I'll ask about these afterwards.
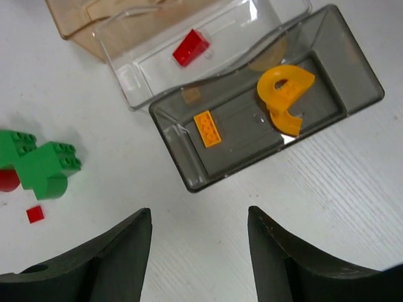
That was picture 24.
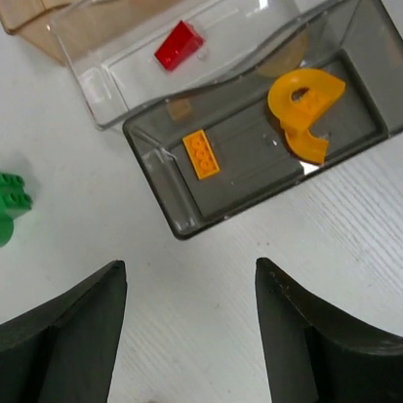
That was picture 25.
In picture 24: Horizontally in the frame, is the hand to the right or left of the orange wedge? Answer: left
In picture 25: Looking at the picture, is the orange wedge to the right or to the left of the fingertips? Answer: right
